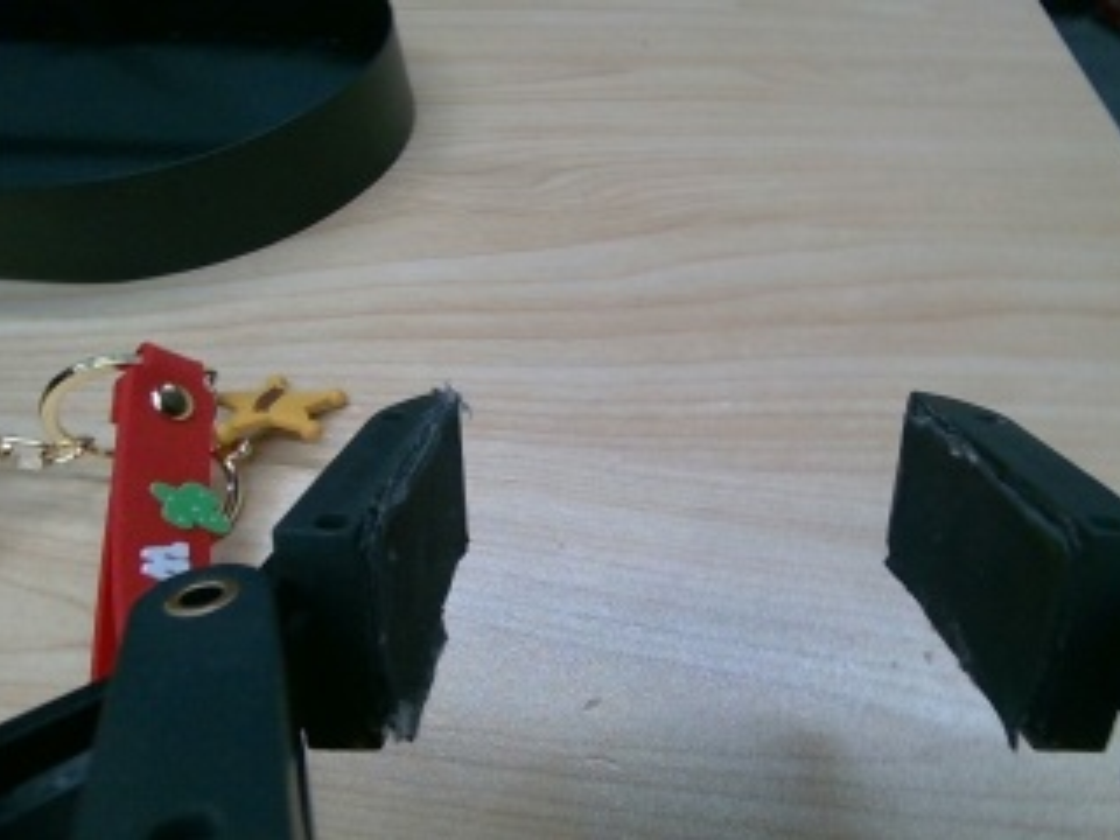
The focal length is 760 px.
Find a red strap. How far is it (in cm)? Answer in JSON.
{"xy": [162, 523], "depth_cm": 13.1}
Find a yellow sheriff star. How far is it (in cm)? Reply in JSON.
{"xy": [271, 411], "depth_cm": 16.1}
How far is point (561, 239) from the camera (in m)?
0.212
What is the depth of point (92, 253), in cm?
20.0
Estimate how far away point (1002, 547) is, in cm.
7.7
